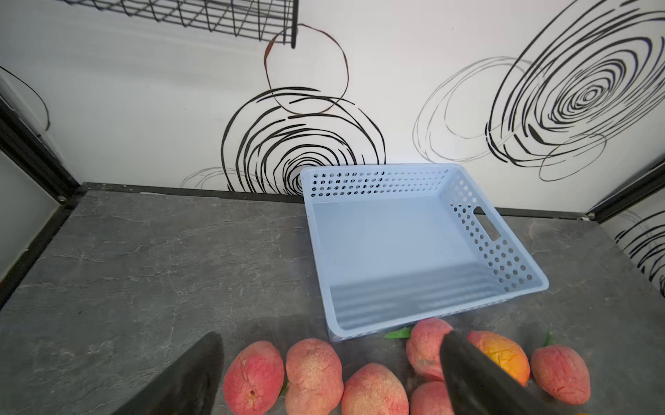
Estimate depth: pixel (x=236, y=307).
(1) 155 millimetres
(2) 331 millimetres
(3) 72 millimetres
(2) 331 millimetres
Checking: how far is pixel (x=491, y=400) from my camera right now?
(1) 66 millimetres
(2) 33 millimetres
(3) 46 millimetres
(1) 66 millimetres
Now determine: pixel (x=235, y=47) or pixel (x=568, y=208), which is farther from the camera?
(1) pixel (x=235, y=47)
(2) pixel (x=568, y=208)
(2) pixel (x=568, y=208)
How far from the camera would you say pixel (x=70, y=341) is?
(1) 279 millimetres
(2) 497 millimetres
(1) 279 millimetres
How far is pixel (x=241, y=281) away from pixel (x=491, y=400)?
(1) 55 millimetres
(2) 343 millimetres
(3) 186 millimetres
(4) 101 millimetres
(2) 343 millimetres
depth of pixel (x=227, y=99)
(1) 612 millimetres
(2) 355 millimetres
(2) 355 millimetres
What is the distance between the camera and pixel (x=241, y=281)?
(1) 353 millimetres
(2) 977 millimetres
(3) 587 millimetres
(1) 353 millimetres
